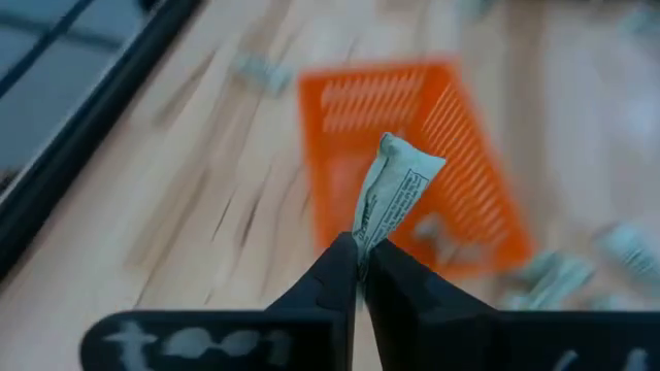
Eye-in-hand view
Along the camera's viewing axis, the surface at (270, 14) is 14.0 inches out.
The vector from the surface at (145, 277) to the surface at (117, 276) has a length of 0.8 inches.
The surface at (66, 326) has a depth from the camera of 8.3 inches.
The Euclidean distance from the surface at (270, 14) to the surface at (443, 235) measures 11.4 inches.
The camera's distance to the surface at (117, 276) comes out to 8.9 inches.
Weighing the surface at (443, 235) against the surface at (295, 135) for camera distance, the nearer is the surface at (443, 235).
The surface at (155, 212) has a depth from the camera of 9.8 inches.
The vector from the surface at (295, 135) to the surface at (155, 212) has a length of 4.9 inches.
